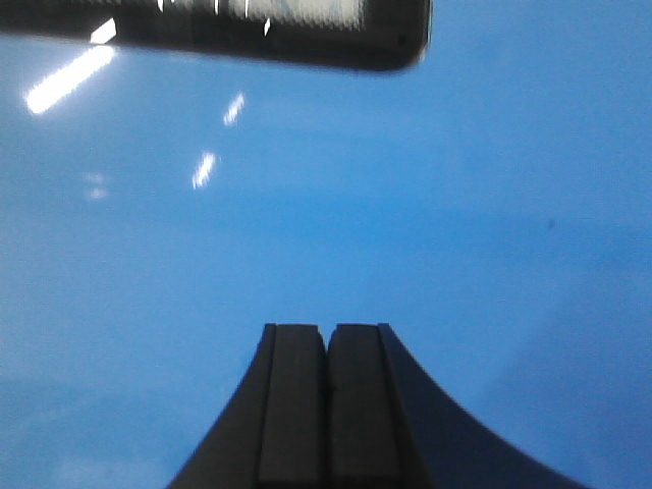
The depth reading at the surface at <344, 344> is 99 mm.
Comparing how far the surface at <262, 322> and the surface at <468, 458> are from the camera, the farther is the surface at <262, 322>.
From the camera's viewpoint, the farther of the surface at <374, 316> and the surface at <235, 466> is the surface at <374, 316>.
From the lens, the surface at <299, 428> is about 77 mm away.
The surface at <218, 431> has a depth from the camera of 78 mm.
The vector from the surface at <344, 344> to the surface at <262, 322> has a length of 146 mm.
